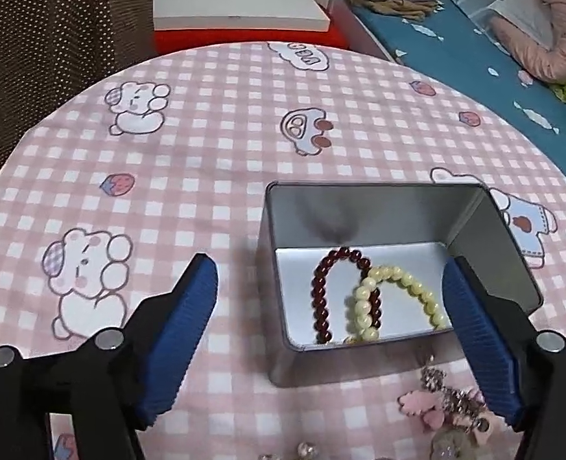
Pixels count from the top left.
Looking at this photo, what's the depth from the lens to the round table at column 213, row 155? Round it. Estimated at 31 centimeters.
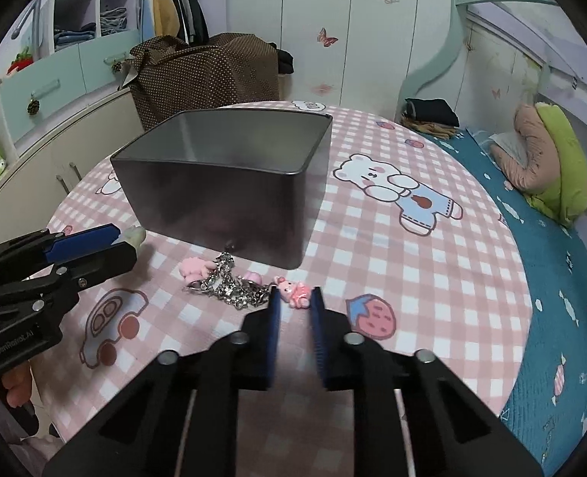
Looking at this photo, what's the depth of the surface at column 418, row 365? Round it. Estimated at 6 centimeters.
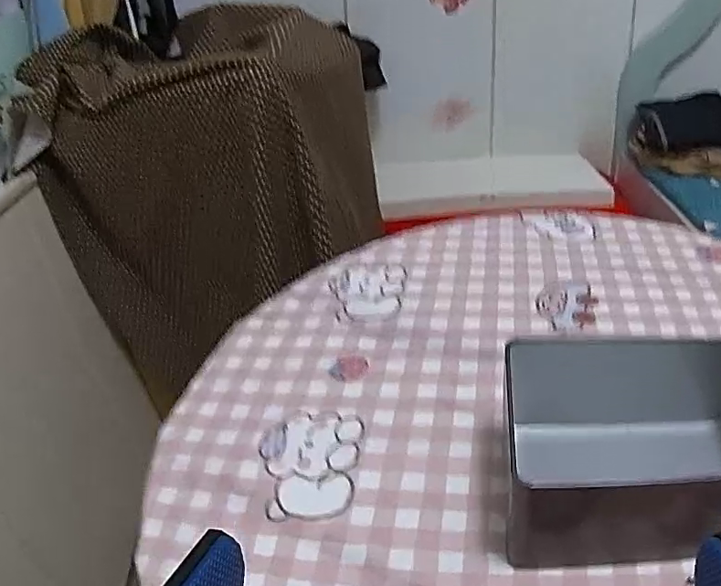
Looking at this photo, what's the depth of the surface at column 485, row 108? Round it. Estimated at 153 centimeters.
